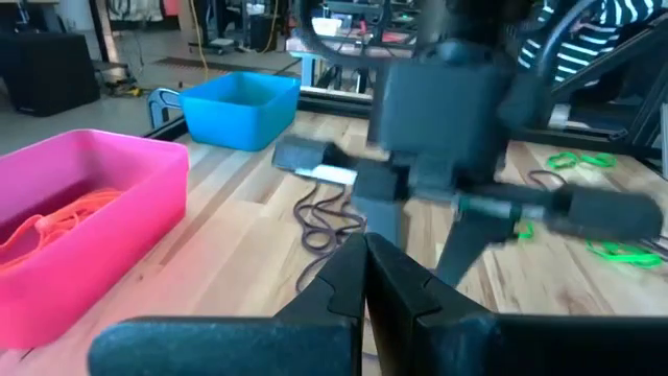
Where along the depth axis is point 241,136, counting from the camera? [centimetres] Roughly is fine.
The camera is separated from point 241,136 by 46 cm.
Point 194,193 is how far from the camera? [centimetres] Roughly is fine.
From the look of it, point 194,193 is 37 cm from the camera.
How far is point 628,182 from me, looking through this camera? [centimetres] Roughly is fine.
The distance from the camera to point 628,182 is 49 cm.
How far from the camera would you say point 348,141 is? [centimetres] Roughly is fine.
In this image, the depth of point 348,141 is roughly 53 cm.
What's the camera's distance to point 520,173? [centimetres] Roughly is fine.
The estimated depth of point 520,173 from the camera is 48 cm.
